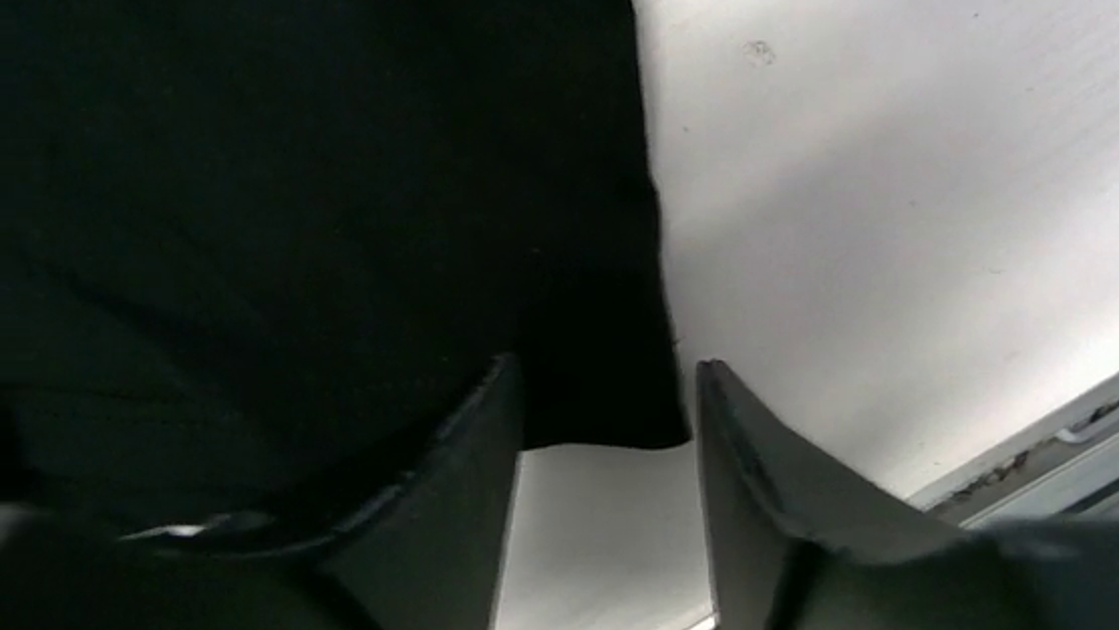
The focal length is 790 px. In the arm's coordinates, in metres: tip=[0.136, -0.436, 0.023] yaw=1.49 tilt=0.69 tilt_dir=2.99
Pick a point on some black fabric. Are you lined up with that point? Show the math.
Black fabric: pixel (329, 155)
Spot straight below the gripper: (613, 367)
Error right in the image ≈ -0.050 m
Error up in the image ≈ 0.040 m
Image right, in the arm's axes = (cos(yaw), sin(yaw)) = (cos(1.49), sin(1.49)) = (0.081, 0.997)
Image up, in the arm's axes = (-sin(yaw), cos(yaw)) = (-0.997, 0.081)
Move = error right × image right + error up × image up = -0.050 × (0.081, 0.997) + 0.040 × (-0.997, 0.081) = (-0.044, -0.047) m
Target = tip + move = (0.136, -0.436) + (-0.044, -0.047) = (0.092, -0.483) m
Length of the move = √((-0.044)² + (-0.047)²) = 0.064 m
Lined up (within 0.02 m)? 0.064 ≥ 0.02, so no
